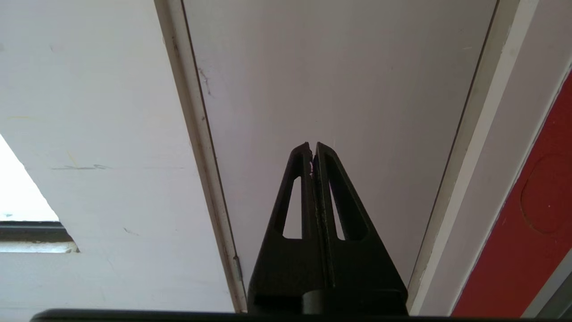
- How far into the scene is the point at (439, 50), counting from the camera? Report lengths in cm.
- Roughly 50.5 centimeters.
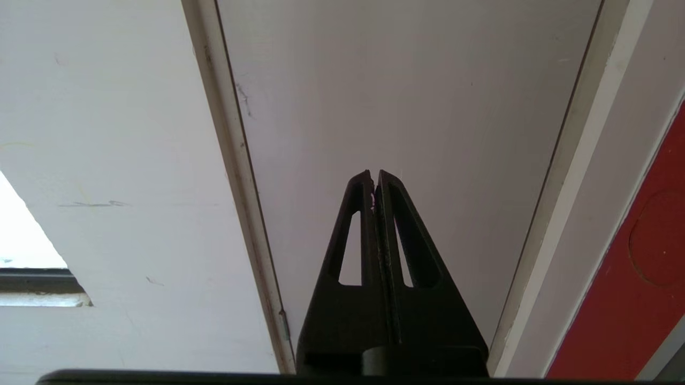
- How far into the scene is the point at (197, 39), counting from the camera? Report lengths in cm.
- Roughly 48.8 centimeters.
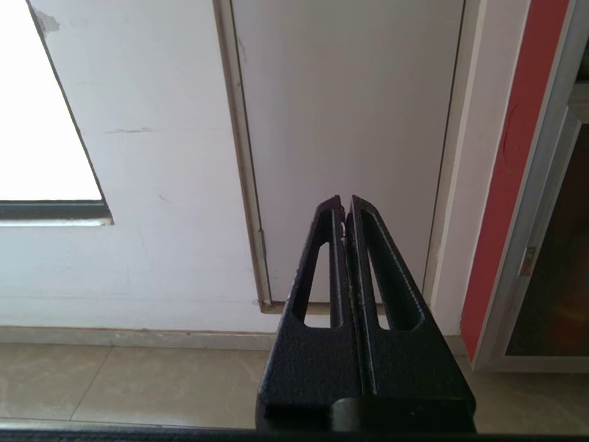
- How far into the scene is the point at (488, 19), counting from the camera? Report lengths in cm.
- Roughly 82.8 centimeters.
